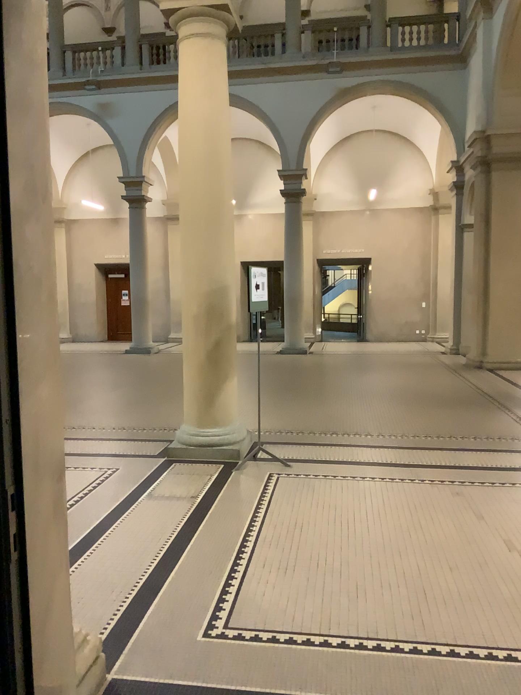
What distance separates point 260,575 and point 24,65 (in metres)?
2.74

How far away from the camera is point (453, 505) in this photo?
165 inches

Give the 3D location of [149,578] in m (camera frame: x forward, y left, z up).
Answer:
(3.18, 0.61, -1.32)

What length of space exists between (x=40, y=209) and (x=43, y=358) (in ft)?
1.34

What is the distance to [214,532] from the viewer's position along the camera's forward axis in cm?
379

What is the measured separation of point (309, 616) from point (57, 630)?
4.63ft

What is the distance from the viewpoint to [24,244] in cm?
148

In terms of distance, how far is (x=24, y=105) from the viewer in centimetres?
137

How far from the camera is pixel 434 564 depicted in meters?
3.31

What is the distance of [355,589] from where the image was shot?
3.04 metres

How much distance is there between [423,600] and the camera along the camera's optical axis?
2.93 meters

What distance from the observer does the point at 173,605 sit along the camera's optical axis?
2900 mm

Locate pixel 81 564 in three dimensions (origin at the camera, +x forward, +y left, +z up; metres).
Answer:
(3.36, 1.04, -1.31)

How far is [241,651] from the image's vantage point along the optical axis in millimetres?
2525

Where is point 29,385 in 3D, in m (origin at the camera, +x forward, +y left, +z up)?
(1.49, 0.60, -0.12)

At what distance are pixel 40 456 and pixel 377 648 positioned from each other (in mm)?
1750
